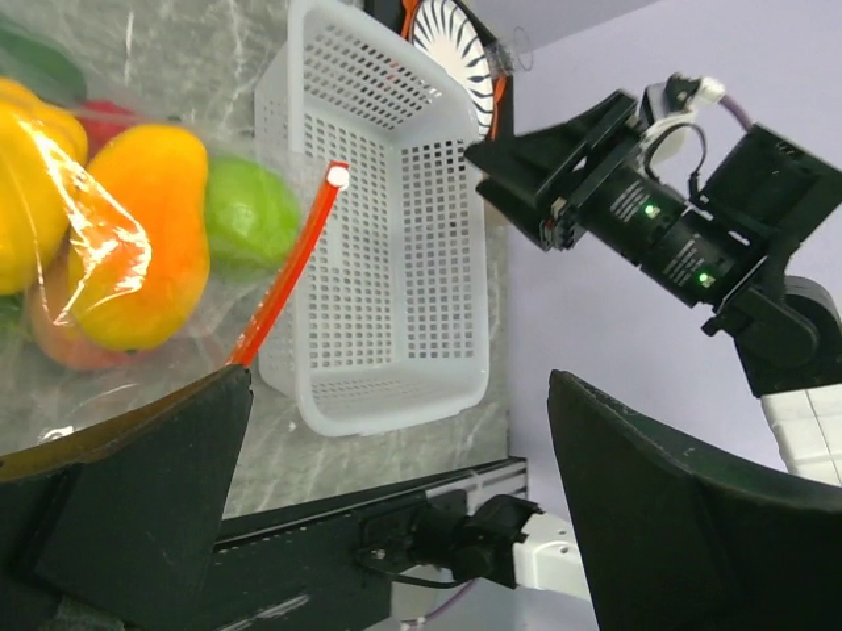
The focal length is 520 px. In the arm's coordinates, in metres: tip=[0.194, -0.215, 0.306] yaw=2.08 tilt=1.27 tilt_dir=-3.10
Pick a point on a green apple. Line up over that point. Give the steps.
Green apple: pixel (250, 209)
Where the gripper would land: (18, 380)
Error right in the image ≈ 0.050 m
Error up in the image ≈ 0.095 m
Image right, in the arm's axes = (cos(yaw), sin(yaw)) = (cos(2.08), sin(2.08)) = (-0.487, 0.873)
Image up, in the arm's axes = (-sin(yaw), cos(yaw)) = (-0.873, -0.487)
Move = error right · image right + error up · image up = 0.050 · (-0.487, 0.873) + 0.095 · (-0.873, -0.487) = (-0.107, -0.003) m
Target = tip + move = (0.194, -0.215) + (-0.107, -0.003) = (0.087, -0.218) m
Length of the move = √((-0.107)² + (-0.003)²) = 0.107 m
Lined up before the move (within 0.02 m)? 0.107 ≥ 0.02, so no
